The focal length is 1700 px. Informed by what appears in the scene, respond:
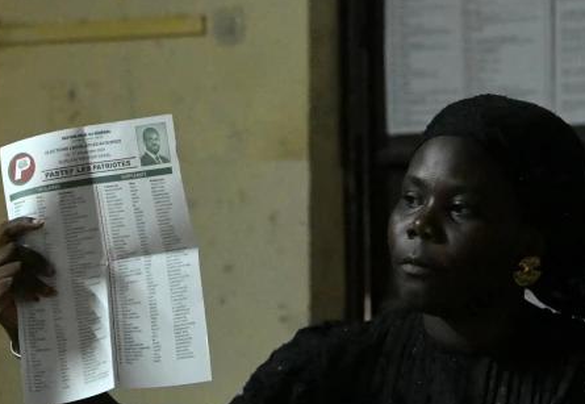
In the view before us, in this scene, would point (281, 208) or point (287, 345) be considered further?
point (281, 208)

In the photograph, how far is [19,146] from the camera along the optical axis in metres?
2.04

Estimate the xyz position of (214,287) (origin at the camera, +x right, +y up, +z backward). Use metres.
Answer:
(-0.20, -0.22, -4.27)

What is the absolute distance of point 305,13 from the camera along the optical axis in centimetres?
415

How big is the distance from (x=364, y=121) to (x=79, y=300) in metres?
2.31

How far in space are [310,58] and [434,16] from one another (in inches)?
13.0

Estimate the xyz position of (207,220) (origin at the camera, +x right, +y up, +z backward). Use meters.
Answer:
(-0.22, -0.05, -4.29)

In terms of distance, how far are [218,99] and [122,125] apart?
229 centimetres

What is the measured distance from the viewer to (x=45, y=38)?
4.48 metres

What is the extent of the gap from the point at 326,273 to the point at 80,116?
787mm

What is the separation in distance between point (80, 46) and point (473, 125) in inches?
98.8

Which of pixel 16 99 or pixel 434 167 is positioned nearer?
pixel 434 167

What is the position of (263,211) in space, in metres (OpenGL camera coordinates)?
(-0.07, -0.02, -4.21)

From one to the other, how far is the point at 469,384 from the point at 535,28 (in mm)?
2150

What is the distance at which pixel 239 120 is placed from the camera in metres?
4.24

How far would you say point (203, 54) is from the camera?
4287mm

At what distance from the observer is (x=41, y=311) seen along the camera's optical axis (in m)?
2.04

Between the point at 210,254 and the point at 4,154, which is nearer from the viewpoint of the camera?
the point at 4,154

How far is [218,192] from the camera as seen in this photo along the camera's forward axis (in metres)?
4.27

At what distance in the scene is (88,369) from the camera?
2036 mm

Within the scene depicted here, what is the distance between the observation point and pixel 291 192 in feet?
13.7
